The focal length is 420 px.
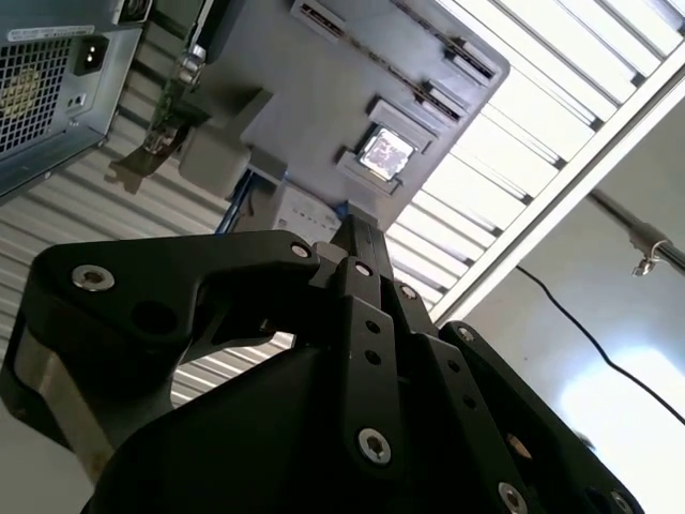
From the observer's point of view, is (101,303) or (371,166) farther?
(371,166)

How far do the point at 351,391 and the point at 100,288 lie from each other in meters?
0.045

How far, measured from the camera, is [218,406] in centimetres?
6.5

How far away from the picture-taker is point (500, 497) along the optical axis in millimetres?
62

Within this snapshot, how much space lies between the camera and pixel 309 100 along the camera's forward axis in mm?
326

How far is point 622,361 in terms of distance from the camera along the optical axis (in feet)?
5.241

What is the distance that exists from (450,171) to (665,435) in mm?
2168

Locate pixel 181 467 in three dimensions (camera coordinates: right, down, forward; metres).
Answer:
(-0.021, 0.027, 0.054)

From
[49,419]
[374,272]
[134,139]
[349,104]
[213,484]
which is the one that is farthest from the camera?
[134,139]

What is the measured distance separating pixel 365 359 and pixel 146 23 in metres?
0.329

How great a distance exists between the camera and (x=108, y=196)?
0.379 meters

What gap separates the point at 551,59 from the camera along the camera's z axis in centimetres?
31.7

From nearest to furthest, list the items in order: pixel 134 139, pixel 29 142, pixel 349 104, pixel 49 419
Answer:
pixel 49 419 → pixel 29 142 → pixel 349 104 → pixel 134 139

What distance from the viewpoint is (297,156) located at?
1.149 feet

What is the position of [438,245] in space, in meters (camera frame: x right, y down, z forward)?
(0.093, -0.010, 0.404)

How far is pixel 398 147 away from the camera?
33.4cm

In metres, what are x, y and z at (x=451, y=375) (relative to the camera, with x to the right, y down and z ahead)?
(0.023, 0.025, 0.087)

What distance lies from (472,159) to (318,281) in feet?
0.940

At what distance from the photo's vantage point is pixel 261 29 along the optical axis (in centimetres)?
30.1

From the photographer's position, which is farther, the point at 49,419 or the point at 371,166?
the point at 371,166

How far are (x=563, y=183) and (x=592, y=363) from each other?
5.090 feet

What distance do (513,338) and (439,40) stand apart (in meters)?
1.445

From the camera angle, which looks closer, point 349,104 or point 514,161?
point 349,104
